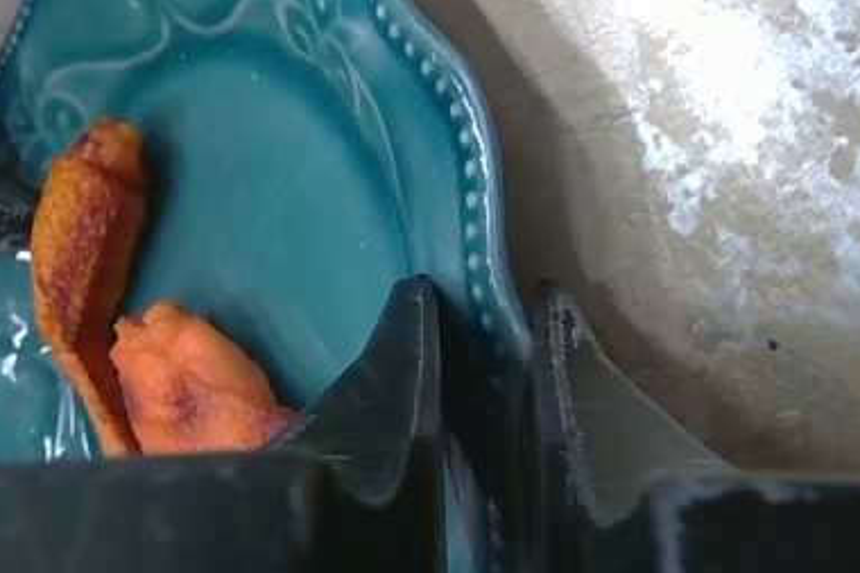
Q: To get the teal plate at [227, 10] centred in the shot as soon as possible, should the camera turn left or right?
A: Left.
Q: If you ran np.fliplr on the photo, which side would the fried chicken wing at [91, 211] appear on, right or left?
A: Right.
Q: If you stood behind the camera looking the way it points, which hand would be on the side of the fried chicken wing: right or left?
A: Left.
